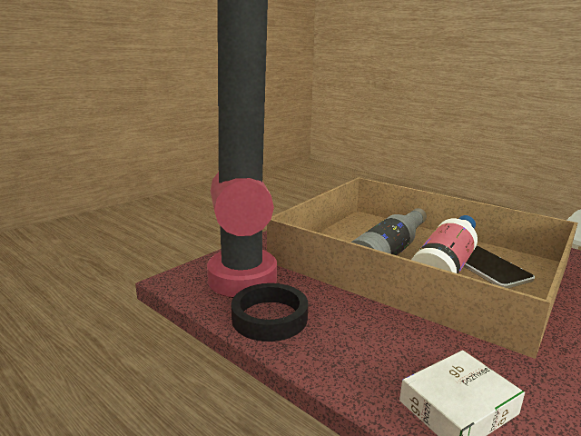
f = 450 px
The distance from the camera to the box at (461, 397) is 41 centimetres.
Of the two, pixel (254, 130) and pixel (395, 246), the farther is pixel (395, 246).
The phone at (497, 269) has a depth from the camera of 69 centimetres.
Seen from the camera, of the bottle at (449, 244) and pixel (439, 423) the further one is the bottle at (449, 244).
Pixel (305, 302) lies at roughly 57 centimetres from the camera.
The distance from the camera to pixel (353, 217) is 91 centimetres.
